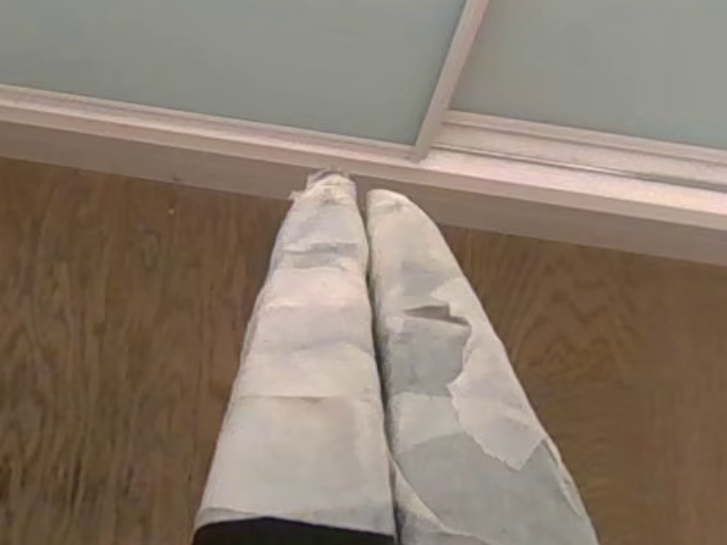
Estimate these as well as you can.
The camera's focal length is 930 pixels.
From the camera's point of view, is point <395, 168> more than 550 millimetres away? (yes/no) yes
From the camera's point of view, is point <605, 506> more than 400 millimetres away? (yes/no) yes
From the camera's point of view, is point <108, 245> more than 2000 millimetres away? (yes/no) no
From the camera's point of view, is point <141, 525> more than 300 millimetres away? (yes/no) yes
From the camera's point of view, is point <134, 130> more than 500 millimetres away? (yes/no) yes
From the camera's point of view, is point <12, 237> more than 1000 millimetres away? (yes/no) no
